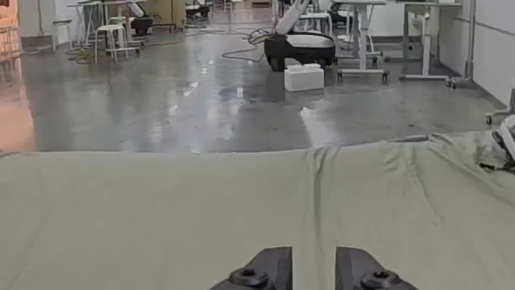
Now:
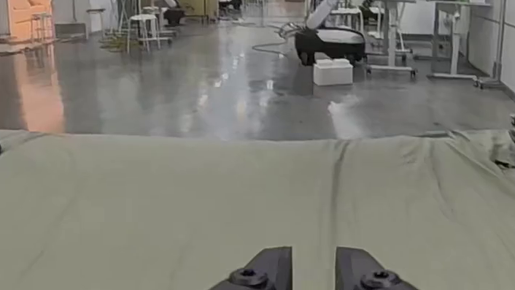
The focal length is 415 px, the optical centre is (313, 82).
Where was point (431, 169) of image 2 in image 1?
[415, 174]
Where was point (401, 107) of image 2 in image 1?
[375, 110]
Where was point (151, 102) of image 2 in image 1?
[121, 114]
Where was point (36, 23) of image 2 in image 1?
[3, 36]
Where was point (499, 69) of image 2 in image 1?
[471, 68]
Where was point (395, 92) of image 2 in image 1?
[368, 95]
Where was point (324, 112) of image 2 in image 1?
[296, 118]
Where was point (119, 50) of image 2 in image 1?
[87, 61]
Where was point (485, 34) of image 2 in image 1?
[455, 34]
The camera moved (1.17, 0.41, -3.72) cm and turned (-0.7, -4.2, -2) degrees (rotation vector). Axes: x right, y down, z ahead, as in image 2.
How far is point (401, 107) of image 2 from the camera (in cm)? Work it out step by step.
Match in image 1: (375, 110)
Lens distortion: small
Without the rotation = (375, 110) rotated by (0.7, 4.2, 2) degrees = (405, 108)
Disparity in x = 405 − 401 = 4 px, too small to triangulate
Depth ≈ 294.9 cm
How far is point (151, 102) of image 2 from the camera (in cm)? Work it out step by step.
Match in image 1: (121, 114)
Lens distortion: too large to triangulate
Depth ≈ 317.2 cm
